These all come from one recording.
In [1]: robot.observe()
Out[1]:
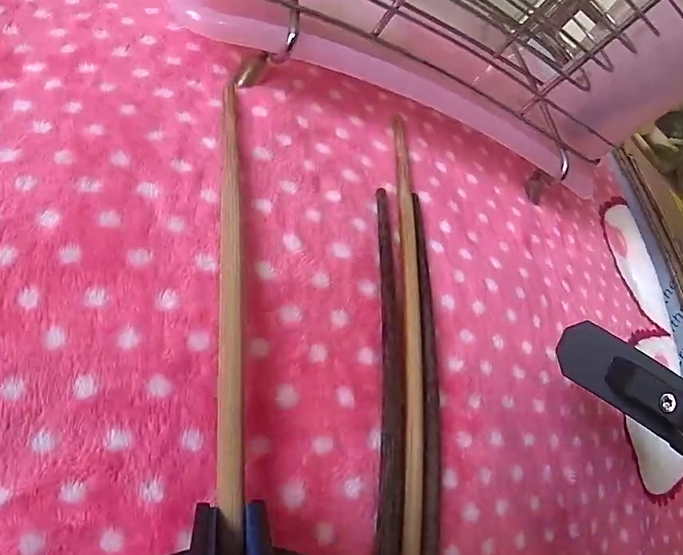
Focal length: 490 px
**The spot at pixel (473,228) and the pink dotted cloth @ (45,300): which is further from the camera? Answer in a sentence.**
The spot at pixel (473,228) is farther.

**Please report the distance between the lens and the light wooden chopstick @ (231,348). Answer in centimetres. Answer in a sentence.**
I'd say 14.0 centimetres.

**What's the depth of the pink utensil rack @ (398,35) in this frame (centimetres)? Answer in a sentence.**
I'd estimate 22.2 centimetres.

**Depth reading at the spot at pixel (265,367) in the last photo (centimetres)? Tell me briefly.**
15.0 centimetres.

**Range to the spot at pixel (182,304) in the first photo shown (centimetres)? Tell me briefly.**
14.5 centimetres, roughly.

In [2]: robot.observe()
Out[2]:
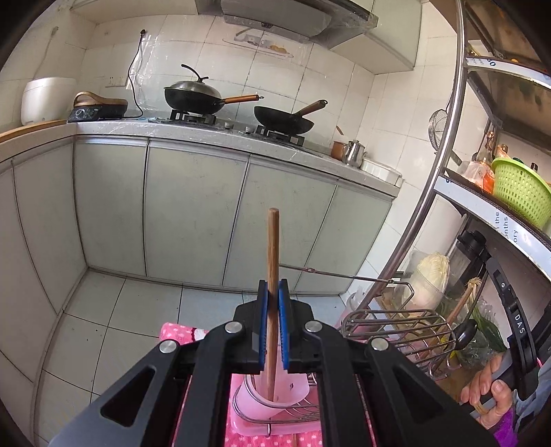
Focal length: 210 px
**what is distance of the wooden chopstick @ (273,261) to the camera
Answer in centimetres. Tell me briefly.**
Depth: 11.1 centimetres.

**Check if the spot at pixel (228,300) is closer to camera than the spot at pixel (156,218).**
Nope.

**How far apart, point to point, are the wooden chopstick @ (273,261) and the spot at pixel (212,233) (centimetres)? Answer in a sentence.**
It comes to 80.4 centimetres.

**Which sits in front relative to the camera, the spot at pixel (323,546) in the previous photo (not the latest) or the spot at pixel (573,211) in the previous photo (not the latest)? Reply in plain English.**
The spot at pixel (323,546) in the previous photo (not the latest), I think.

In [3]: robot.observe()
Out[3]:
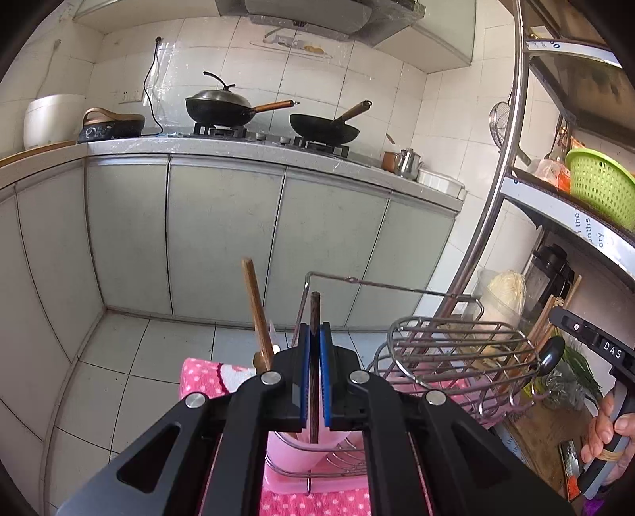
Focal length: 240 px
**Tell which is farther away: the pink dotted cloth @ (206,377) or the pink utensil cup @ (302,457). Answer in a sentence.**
That would be the pink dotted cloth.

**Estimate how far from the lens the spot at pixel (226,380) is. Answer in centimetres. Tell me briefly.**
Looks like 30.8 centimetres.

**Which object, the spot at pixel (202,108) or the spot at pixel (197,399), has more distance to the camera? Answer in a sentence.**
The spot at pixel (202,108) is the more distant one.

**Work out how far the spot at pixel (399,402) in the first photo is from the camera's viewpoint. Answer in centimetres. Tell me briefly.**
Approximately 16.6 centimetres.

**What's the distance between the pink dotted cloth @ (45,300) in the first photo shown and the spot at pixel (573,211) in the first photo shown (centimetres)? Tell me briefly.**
Straight line: 33.3 centimetres.

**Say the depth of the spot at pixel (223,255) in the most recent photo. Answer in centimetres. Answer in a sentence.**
I'd estimate 83.9 centimetres.

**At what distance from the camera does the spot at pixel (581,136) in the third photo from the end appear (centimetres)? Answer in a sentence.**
Its depth is about 27.2 centimetres.

